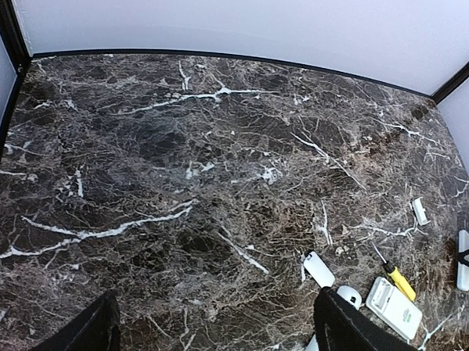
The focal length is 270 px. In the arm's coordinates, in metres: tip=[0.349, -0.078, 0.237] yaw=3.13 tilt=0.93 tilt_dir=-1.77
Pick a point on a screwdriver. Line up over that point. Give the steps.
Screwdriver: pixel (402, 284)
Going straight down, the gripper lands at: (169, 298)
Gap right in the picture ≈ 0.368 m
Gap up in the picture ≈ -0.015 m (measured parallel to the ground, though from here the point appears above the landing spot)
Picture right, in the arm's axes = (cos(yaw), sin(yaw)) = (cos(3.13), sin(3.13)) = (-1.000, 0.012)
Picture up, in the arm's axes = (-sin(yaw), cos(yaw)) = (-0.012, -1.000)
Move = gap right × picture right + gap up × picture up = 0.368 × (-1.000, 0.012) + (-0.015) × (-0.012, -1.000) = (-0.368, 0.019) m
Goal = tip + move = (0.349, -0.078) + (-0.368, 0.019) = (-0.019, -0.059) m
Length of the move = √((-0.368)² + 0.019²) = 0.368 m
Lined up already (within 0.02 m)? 0.368 ≥ 0.02, so no
